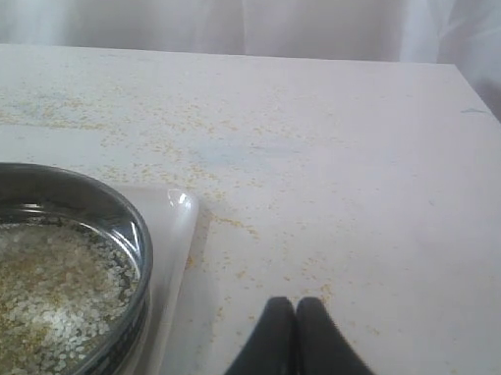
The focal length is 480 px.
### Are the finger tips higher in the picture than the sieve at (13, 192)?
No.

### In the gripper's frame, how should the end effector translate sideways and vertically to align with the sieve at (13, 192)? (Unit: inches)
The gripper should go 7.7in left and 1.6in down.

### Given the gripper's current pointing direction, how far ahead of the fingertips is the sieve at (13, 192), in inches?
Still 9.3in.

